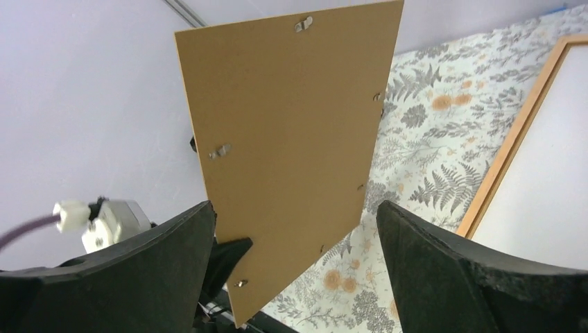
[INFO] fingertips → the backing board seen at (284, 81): 6 inches
